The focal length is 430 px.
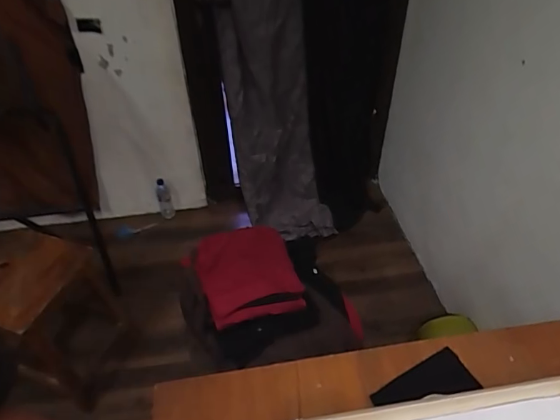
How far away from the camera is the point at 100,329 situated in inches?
63.48

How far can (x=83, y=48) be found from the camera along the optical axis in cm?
160.0

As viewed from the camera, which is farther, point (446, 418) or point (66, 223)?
point (66, 223)

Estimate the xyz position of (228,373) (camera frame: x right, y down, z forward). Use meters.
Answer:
(-0.088, 0.284, 0.750)

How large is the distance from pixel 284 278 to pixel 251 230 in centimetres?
17.2

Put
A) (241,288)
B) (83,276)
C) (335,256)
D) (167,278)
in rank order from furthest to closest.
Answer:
(335,256)
(167,278)
(83,276)
(241,288)

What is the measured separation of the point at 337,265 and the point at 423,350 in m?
1.158

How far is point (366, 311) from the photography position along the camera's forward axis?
1788 mm

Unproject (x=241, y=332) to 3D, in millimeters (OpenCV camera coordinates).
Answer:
(-94, 301, 1065)

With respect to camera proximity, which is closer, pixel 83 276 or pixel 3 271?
pixel 3 271

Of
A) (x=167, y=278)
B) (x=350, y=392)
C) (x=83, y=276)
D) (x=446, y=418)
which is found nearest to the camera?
(x=446, y=418)

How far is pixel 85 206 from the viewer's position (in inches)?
69.95

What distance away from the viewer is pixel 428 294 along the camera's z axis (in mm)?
1856

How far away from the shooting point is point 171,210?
214.2 cm

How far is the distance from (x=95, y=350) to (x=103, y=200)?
808mm

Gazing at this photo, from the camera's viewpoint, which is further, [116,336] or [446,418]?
[116,336]

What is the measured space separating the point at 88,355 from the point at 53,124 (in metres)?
0.837

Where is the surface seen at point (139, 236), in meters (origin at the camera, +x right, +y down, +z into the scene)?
(-0.714, 0.136, 2.201)

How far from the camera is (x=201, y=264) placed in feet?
3.518

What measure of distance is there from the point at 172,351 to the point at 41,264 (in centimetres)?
58.7

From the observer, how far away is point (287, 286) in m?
1.076

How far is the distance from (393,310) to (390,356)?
1090 mm

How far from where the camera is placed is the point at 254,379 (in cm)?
74.1
